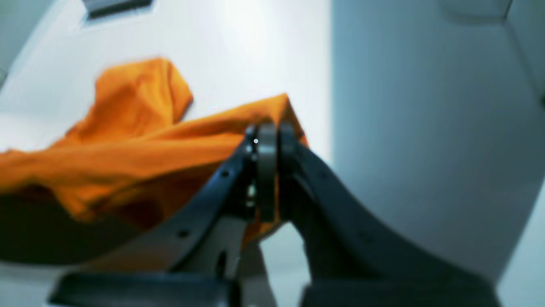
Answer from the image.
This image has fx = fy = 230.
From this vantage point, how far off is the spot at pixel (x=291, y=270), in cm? ~19.5 cm
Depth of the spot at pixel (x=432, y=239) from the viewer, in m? ~0.178 m
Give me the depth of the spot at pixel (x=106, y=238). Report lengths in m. ~0.239 m
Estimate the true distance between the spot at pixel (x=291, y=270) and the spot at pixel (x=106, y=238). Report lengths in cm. ~19.3 cm
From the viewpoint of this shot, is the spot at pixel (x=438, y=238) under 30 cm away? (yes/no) yes
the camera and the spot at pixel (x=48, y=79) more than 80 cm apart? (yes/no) no
